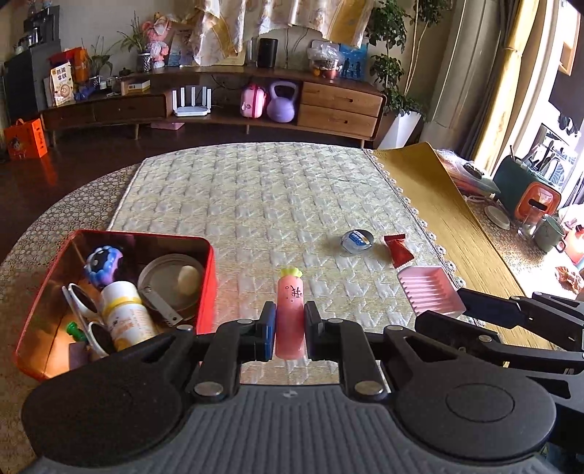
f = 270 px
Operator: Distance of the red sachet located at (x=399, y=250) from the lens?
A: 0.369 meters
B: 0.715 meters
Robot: A
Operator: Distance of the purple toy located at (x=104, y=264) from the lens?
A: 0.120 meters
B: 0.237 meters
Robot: B
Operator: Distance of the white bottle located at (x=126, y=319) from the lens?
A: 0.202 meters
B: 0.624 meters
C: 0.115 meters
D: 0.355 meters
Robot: A
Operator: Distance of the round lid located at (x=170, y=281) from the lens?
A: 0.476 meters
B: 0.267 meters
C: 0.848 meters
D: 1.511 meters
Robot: B
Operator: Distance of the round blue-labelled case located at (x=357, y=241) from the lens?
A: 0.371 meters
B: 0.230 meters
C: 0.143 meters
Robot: A
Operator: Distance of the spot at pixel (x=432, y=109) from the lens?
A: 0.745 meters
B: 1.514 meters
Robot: B
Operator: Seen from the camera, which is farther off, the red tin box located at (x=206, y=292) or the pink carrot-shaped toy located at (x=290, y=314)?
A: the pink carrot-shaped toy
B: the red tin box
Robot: B
